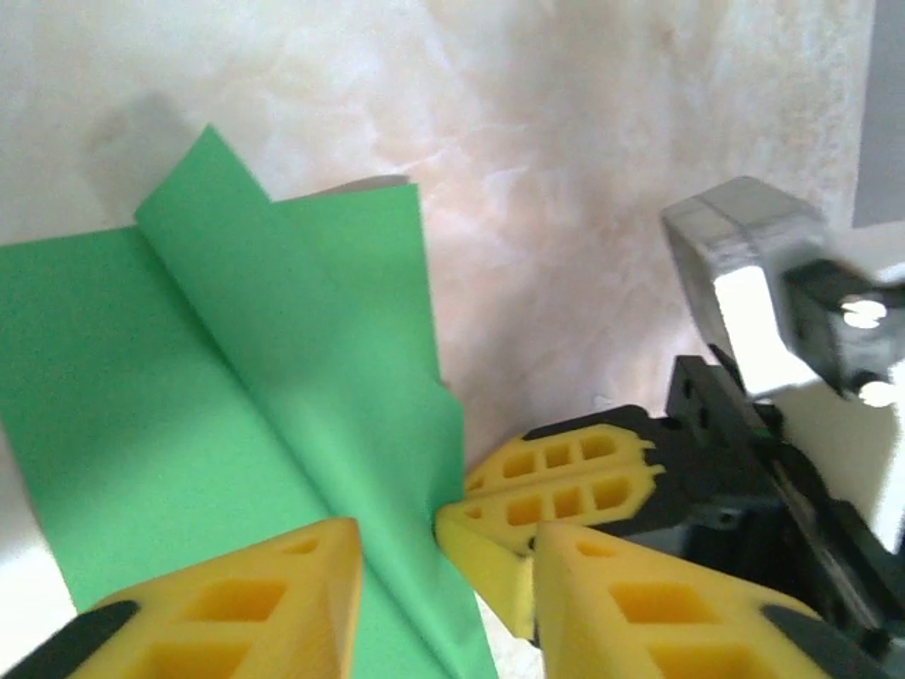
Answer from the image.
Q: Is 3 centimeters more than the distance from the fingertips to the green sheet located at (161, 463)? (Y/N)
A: N
